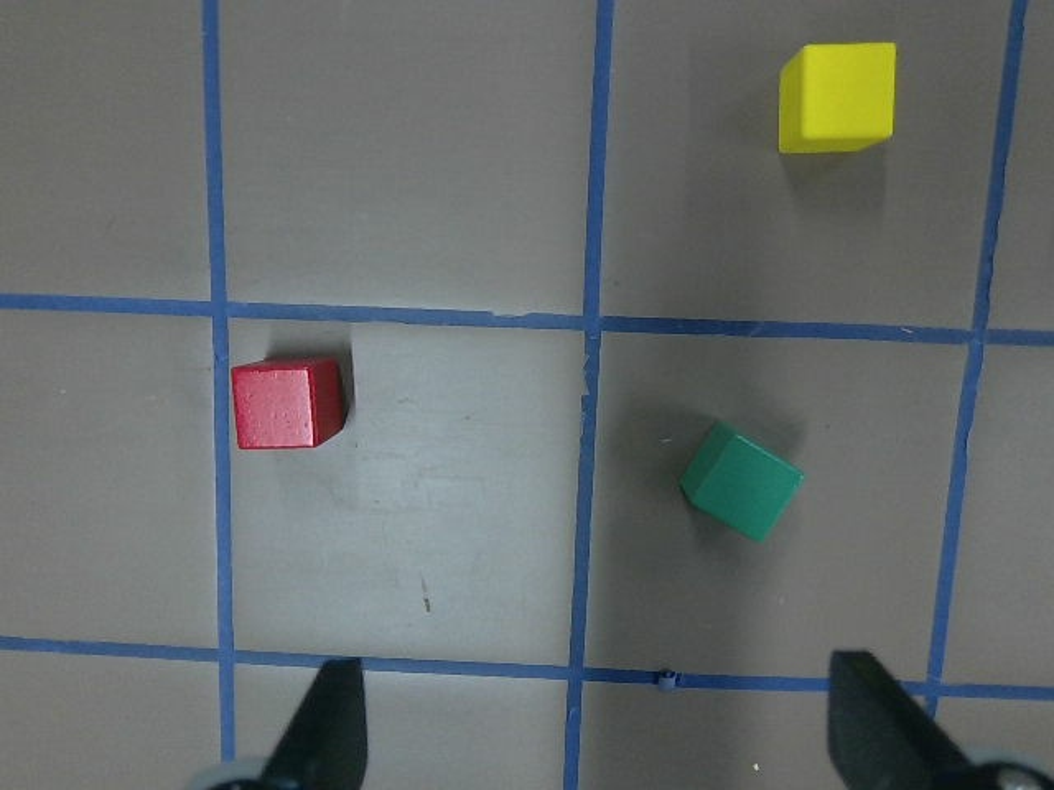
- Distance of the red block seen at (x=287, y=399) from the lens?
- 0.441 meters
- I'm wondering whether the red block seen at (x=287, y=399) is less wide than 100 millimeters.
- yes
